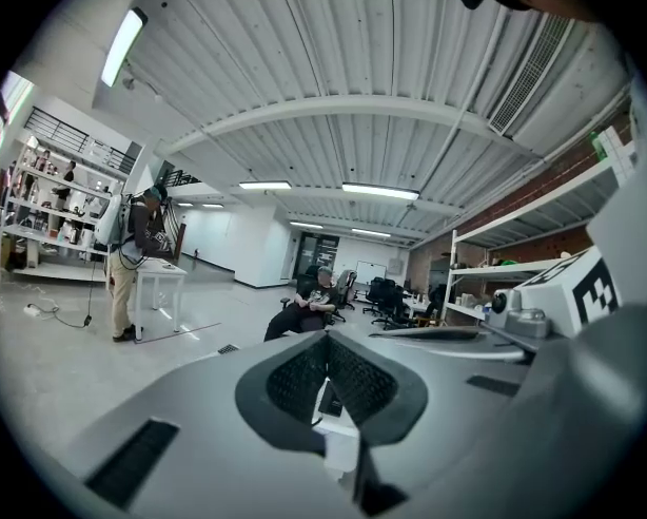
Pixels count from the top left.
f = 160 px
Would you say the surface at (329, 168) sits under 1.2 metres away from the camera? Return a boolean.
False
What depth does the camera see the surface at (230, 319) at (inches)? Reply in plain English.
The surface at (230, 319) is at a depth of 92.3 inches.
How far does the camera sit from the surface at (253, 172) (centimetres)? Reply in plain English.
The surface at (253, 172) lies at roughly 309.7 centimetres from the camera.
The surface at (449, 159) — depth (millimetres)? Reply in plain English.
The z-distance from the camera to the surface at (449, 159) is 1561 millimetres.
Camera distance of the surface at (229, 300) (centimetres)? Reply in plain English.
In camera coordinates, the surface at (229, 300) has a depth of 321.0 centimetres.
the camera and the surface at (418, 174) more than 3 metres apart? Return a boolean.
False
